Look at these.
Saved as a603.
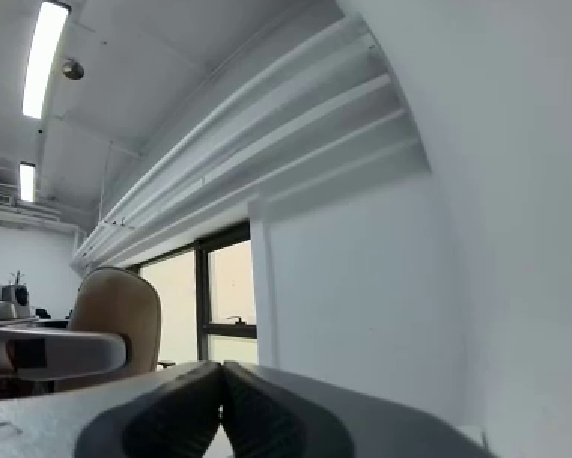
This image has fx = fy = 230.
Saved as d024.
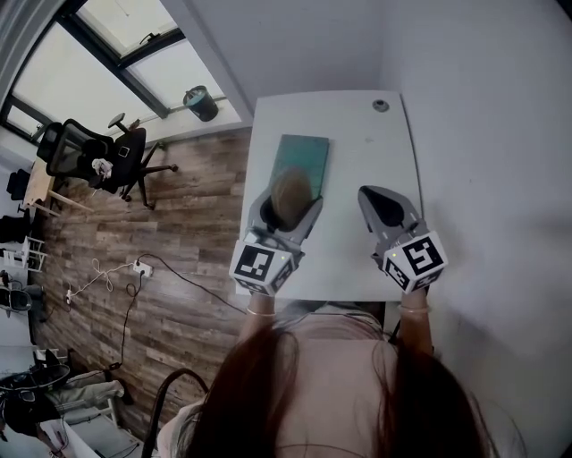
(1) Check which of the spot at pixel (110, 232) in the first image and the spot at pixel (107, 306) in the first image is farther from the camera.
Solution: spot at pixel (110, 232) in the first image
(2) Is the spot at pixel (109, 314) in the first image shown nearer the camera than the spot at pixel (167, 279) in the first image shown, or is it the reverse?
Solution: spot at pixel (109, 314) in the first image shown
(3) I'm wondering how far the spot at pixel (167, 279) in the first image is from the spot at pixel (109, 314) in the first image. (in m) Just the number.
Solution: 2.80
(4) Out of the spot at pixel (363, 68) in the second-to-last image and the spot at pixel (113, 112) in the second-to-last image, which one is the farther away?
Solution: spot at pixel (113, 112) in the second-to-last image
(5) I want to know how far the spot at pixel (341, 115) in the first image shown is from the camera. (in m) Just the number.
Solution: 1.21
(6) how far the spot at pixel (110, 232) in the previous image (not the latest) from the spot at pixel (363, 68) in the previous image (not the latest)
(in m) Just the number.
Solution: 2.93
